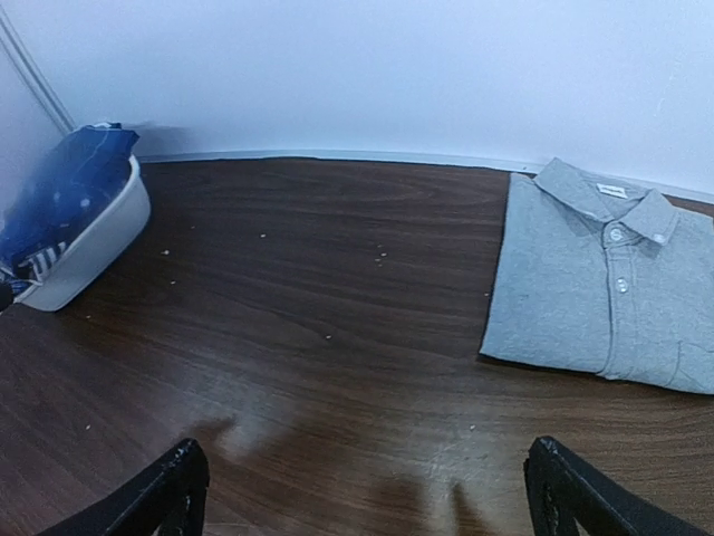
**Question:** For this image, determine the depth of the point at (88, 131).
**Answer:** 18.9 inches

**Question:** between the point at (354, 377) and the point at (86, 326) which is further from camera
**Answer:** The point at (86, 326)

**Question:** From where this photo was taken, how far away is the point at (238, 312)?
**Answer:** 14.6 inches

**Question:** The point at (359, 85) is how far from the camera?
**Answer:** 16.4 inches

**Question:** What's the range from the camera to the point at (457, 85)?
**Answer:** 15.1 inches

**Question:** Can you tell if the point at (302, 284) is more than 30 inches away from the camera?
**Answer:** No

